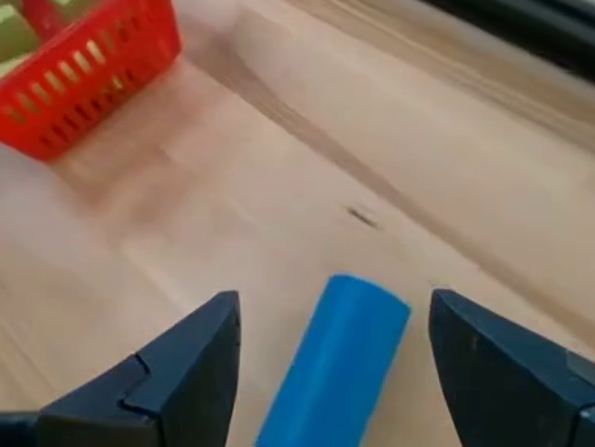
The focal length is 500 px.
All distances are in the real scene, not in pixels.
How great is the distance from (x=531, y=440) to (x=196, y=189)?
181 millimetres

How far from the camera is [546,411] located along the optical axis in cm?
6.5

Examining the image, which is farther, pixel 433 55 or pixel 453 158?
pixel 433 55

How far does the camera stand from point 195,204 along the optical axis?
0.223 m

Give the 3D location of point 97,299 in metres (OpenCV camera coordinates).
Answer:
(-0.086, 0.032, 0.211)

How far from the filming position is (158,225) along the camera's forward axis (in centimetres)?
22.1

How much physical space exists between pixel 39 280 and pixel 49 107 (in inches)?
3.05

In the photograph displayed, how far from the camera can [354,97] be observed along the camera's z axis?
23.3 cm

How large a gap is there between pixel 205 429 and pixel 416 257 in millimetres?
135

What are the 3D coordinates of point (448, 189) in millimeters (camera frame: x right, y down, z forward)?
(63, -14, 206)

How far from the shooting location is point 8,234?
0.232 m

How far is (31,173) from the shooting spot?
0.803 ft

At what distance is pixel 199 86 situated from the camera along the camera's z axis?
0.820 feet

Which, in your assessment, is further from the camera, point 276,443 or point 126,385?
point 276,443

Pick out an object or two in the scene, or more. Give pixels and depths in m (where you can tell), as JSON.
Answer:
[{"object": "blue cylinder", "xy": [329, 381], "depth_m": 0.158}, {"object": "red tray", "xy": [25, 55]}]

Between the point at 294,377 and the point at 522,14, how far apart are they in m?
0.186

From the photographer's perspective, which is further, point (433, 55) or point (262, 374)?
point (433, 55)

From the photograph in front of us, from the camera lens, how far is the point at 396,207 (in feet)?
0.679
